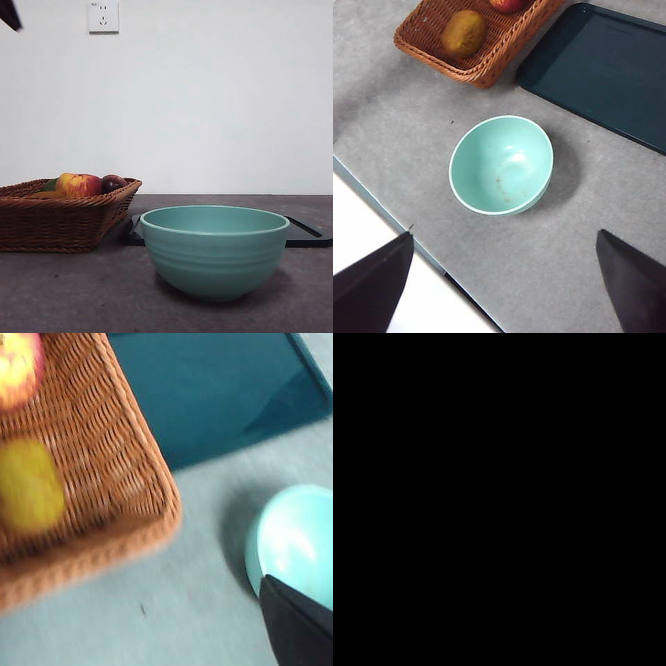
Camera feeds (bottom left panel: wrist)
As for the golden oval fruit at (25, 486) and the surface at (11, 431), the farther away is the surface at (11, 431).
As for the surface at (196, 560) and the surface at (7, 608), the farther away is the surface at (196, 560).
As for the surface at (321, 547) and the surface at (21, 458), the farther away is the surface at (321, 547).
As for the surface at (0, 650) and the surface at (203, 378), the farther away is the surface at (203, 378).
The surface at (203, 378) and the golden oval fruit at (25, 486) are 0.238 metres apart.
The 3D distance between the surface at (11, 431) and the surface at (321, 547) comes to 0.304 metres.
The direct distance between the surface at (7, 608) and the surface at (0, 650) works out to 0.065 metres.
